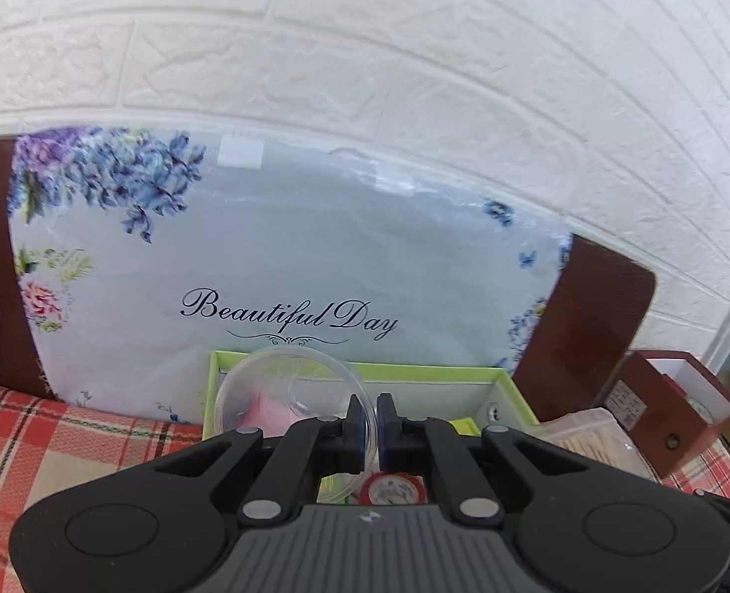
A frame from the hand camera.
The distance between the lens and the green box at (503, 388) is 351 millimetres.
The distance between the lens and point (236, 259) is 252 millimetres.
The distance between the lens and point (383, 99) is 243 millimetres.
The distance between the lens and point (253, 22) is 194 millimetres.
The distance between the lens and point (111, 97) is 191 millimetres.
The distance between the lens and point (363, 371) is 316 millimetres.
